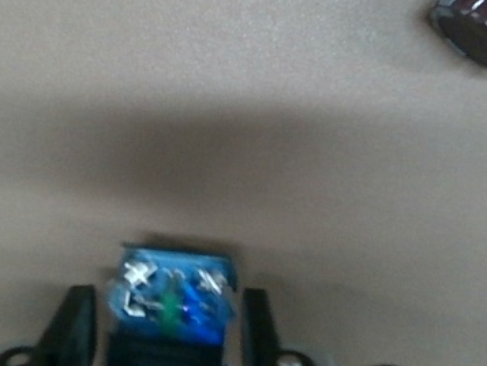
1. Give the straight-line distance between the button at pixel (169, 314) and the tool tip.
0.3 inches
